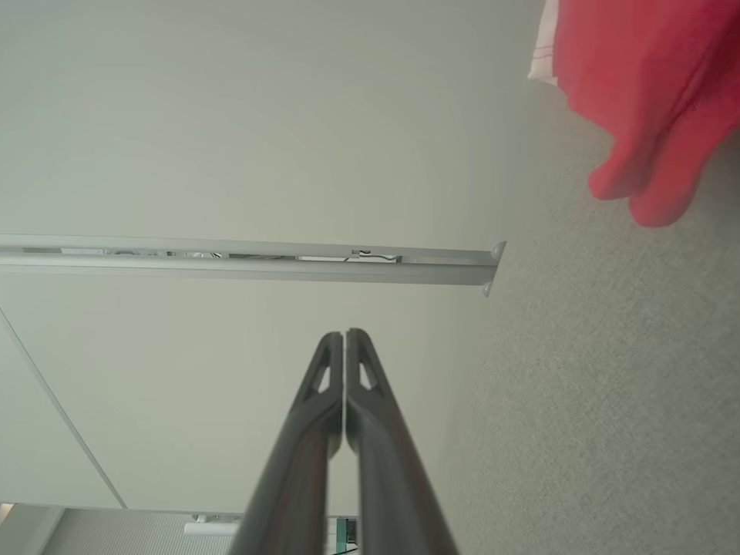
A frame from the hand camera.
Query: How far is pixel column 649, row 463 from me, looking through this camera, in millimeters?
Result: 167 millimeters.
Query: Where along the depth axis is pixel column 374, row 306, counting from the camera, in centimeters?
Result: 76.1 centimeters.
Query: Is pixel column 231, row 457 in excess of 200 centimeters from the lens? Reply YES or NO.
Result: NO.
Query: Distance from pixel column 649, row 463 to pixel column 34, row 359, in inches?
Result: 44.7 inches.
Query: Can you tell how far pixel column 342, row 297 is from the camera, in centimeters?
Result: 74.9 centimeters.
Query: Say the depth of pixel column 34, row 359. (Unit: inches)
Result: 32.2 inches.
